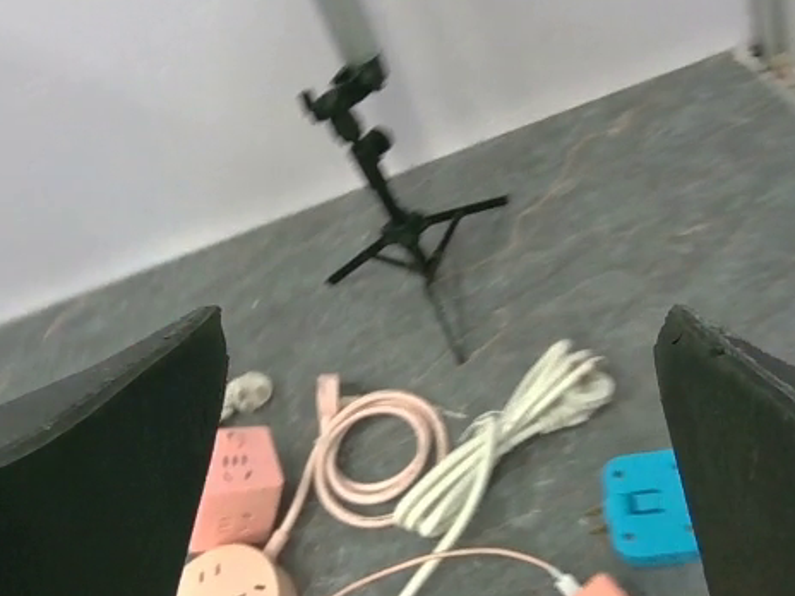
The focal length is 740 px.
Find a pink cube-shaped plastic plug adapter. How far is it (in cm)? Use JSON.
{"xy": [237, 500], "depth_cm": 50.4}
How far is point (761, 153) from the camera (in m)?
0.635
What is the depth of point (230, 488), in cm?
50.1
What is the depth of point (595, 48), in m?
0.764
